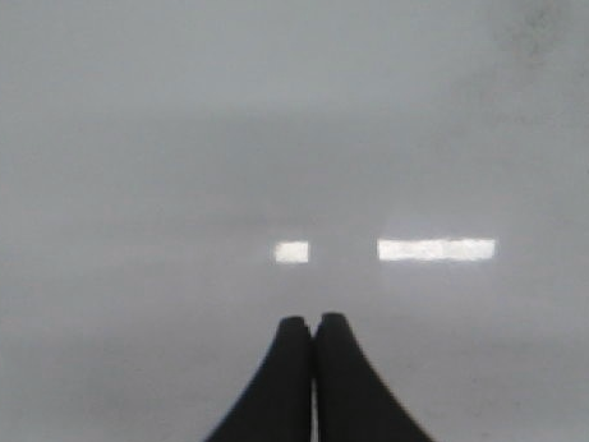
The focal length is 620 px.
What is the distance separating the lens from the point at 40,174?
20.7 centimetres

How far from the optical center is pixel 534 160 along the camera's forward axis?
19.3 cm

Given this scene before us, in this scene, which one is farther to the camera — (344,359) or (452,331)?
(452,331)

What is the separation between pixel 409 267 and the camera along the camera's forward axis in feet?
0.648

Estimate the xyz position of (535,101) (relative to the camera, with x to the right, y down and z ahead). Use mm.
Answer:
(75, -37, 193)

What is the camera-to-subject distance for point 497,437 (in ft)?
0.645

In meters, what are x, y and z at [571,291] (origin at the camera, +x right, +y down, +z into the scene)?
(0.086, 0.022, 0.193)

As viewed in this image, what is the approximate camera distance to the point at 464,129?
19.5 centimetres

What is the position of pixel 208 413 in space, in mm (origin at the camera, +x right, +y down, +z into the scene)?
(-27, 61, 204)

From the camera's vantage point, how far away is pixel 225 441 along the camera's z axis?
7.6 centimetres

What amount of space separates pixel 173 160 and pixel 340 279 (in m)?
0.066

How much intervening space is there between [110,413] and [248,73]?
11.8cm

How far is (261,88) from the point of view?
0.656 feet

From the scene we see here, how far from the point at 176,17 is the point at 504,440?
6.64 inches

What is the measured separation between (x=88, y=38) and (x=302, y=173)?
0.270ft

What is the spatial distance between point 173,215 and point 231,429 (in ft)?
0.431

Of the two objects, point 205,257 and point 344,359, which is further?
point 205,257

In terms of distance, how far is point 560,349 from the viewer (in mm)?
194

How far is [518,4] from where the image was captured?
192 millimetres

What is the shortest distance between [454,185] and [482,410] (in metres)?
0.070
